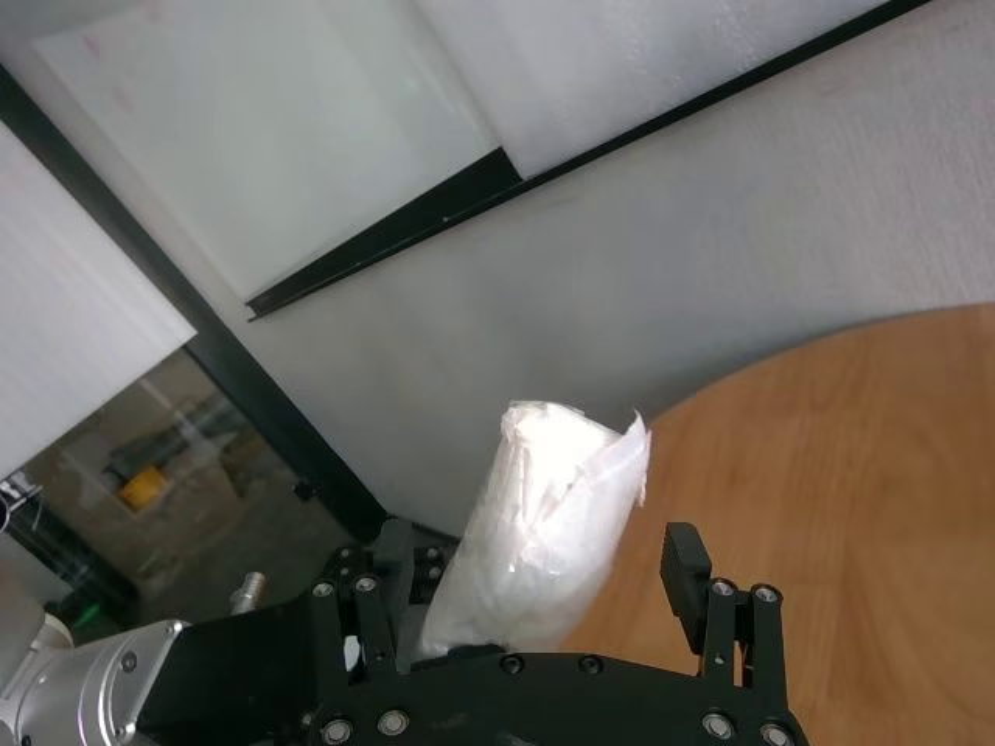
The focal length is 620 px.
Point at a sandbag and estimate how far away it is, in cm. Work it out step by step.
Pixel: (537, 521)
Endpoints: (472, 516), (610, 569)
Size in pixels = sqrt((610 - 472)**2 + (569 - 516)**2) = 148 px
Actual size ~ 4.6 cm
Distance from the camera = focal length * actual size / size in pixels = 620 * 4.6 / 148 = 19.3 cm
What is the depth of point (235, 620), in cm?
25.1
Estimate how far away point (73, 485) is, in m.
3.405
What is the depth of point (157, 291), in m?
1.895
